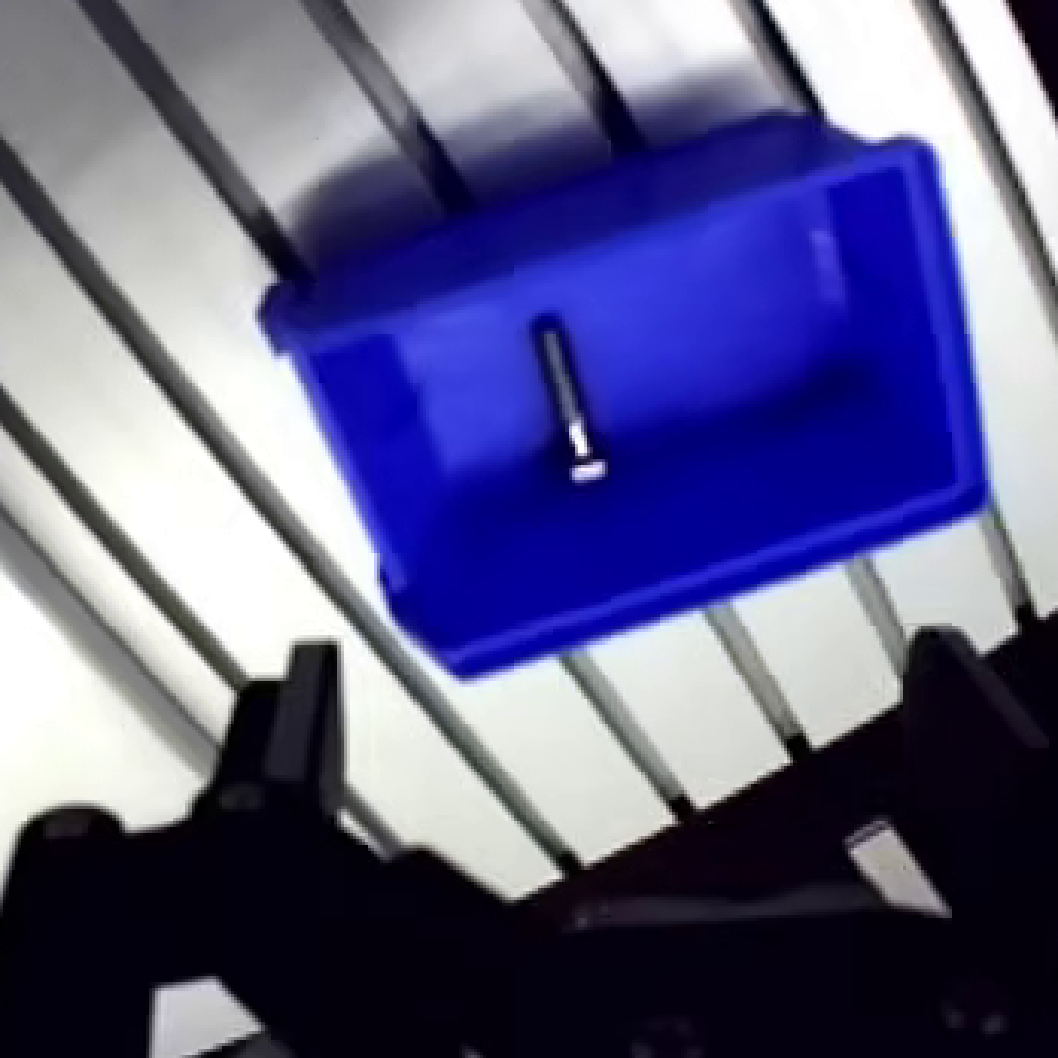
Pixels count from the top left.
A gripper closing on the blue bin @ (731, 269) needs an opening of about 4.5 inches.
The blue bin @ (731, 269) is at a depth of 12.8 inches.
